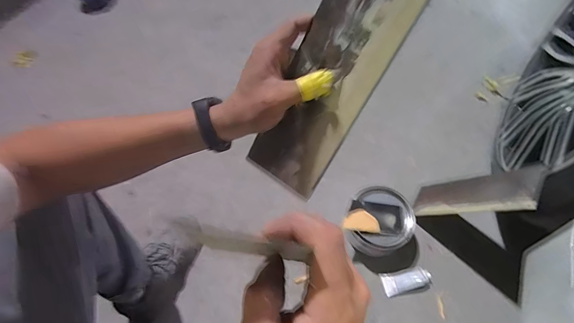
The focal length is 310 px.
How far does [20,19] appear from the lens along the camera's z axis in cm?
112.5

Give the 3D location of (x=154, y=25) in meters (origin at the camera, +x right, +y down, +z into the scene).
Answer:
(-0.517, -0.528, 1.205)

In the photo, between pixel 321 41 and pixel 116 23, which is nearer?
pixel 321 41

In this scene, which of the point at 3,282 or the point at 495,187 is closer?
the point at 3,282

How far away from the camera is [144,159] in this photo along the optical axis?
35.3 centimetres

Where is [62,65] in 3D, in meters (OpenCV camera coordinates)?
(-0.897, -0.383, 1.233)

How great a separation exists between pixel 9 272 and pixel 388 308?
2.324 ft

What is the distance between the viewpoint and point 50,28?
1.167 m

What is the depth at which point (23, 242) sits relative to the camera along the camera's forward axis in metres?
0.376

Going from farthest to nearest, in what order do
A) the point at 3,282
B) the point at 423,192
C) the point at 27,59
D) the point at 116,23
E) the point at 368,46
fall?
1. the point at 116,23
2. the point at 27,59
3. the point at 423,192
4. the point at 3,282
5. the point at 368,46

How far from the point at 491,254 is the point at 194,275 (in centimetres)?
74.4

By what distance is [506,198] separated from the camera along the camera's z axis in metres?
0.579

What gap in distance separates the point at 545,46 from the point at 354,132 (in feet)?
1.804

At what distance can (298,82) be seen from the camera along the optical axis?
30.0 cm

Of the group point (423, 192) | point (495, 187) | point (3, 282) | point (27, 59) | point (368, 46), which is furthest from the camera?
point (27, 59)

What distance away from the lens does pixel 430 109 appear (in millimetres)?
887

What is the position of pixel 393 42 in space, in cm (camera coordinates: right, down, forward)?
(9.7, -10.8, 28.1)

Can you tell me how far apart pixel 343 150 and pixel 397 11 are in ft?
1.917

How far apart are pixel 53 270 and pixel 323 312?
40.7 centimetres

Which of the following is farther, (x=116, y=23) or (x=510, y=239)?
(x=116, y=23)

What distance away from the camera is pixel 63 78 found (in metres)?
1.270

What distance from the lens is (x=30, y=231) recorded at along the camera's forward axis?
0.379m

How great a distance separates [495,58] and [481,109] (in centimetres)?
27.0
